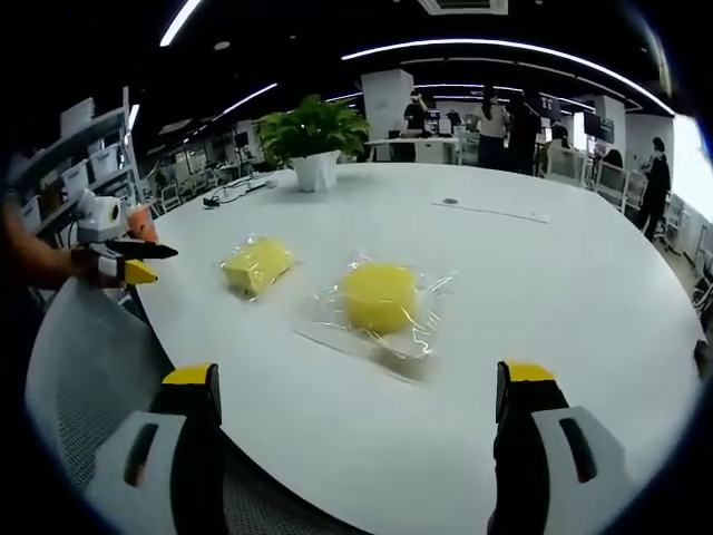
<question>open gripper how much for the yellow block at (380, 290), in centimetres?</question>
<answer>6.8 centimetres, roughly.</answer>
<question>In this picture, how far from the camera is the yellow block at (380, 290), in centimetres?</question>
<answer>23.0 centimetres.</answer>
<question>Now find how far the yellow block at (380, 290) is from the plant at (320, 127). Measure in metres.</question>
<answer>They're about 0.623 metres apart.</answer>
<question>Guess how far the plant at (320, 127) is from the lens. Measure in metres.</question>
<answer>I'd estimate 0.638 metres.</answer>
